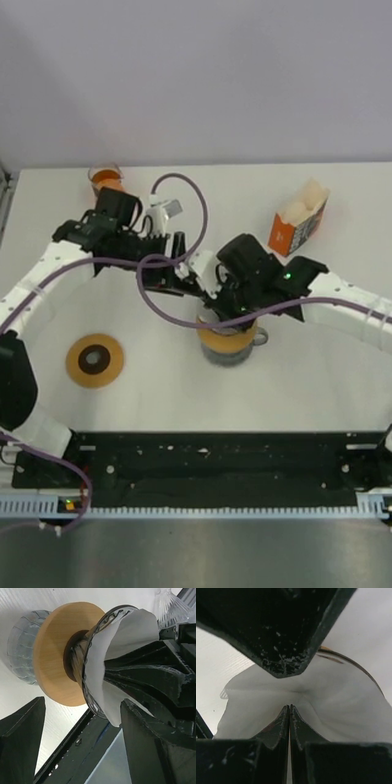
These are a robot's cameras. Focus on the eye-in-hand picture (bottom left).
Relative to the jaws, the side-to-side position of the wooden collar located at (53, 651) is 2.8 cm to the left.
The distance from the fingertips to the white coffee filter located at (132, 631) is 9.4 cm.
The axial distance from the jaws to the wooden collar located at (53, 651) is 6.6 cm.
